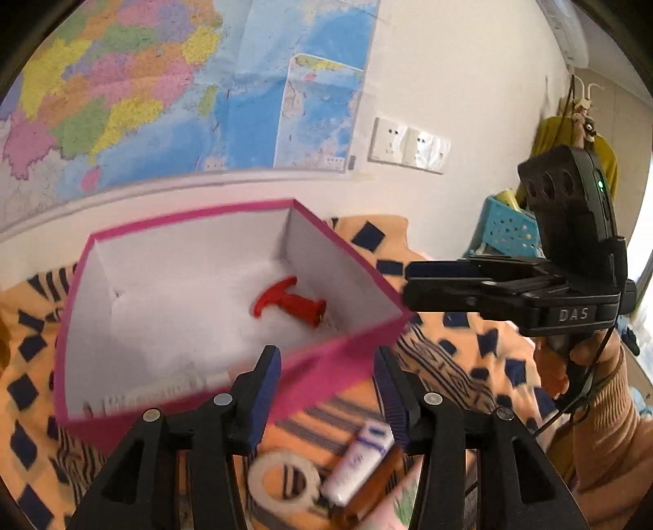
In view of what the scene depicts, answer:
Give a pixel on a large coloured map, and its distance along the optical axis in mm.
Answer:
(183, 94), 205 mm

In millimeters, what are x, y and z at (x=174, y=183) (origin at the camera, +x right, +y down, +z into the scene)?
(-207, -140, 273)

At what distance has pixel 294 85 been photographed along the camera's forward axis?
26.9 cm

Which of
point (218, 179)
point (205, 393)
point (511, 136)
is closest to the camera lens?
point (205, 393)

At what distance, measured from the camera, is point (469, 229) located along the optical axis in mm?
760

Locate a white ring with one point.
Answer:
(283, 481)

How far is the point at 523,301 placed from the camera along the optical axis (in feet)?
0.278

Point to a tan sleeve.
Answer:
(614, 421)

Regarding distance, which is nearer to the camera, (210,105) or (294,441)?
(294,441)

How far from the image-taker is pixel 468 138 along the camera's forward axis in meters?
0.497

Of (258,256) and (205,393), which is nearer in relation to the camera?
(205,393)

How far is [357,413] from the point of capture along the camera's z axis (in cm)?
23.1

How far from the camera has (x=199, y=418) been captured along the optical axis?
0.206 feet

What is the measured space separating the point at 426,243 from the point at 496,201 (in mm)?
344

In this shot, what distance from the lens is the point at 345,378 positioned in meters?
0.225

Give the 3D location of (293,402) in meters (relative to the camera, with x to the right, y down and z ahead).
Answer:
(-0.029, 0.097, 0.194)

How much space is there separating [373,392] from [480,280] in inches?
7.33

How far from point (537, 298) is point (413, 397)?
69 mm

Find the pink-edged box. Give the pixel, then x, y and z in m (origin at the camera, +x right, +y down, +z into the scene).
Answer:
(196,216), at (-0.165, -0.089, 0.277)

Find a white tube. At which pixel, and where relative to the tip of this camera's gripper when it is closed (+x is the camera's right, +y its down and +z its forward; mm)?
[359,463], offset (27, 113, 41)

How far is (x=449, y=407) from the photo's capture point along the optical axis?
0.068 metres

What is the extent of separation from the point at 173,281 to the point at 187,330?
94 mm
